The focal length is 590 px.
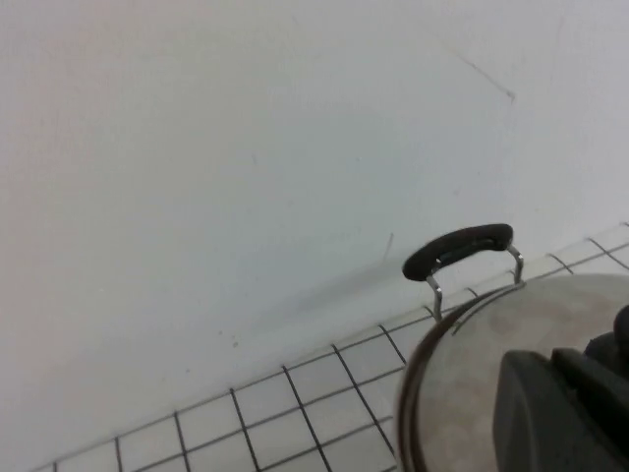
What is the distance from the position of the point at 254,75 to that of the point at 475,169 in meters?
0.227

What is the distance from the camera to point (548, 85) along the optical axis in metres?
0.498

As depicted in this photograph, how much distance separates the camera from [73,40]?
0.320m

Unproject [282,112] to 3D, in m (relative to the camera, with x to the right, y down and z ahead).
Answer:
(-0.019, -0.090, 0.405)

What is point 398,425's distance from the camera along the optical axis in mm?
322

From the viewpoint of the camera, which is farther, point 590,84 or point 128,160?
point 590,84

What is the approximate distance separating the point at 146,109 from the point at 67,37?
60 mm

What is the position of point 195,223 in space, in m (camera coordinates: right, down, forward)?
(-0.082, -0.014, 0.420)

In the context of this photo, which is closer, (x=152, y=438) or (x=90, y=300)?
(x=90, y=300)

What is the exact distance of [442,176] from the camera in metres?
0.502

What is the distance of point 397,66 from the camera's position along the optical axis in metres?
0.425

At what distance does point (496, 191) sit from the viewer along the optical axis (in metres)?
0.537

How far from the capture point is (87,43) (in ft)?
1.064

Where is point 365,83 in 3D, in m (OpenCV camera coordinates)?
(0.038, -0.114, 0.420)

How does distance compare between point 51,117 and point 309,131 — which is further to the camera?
point 309,131

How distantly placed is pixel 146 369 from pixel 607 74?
461 millimetres

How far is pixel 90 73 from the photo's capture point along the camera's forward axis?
33.6 centimetres

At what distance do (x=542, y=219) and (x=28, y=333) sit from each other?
18.17 inches

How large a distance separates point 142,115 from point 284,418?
0.915 ft

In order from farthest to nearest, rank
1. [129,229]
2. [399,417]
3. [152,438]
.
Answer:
[152,438] > [129,229] > [399,417]

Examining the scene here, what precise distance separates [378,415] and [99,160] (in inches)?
11.79

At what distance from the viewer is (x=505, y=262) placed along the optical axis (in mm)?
628

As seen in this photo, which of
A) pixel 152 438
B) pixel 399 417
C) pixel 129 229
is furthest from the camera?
pixel 152 438
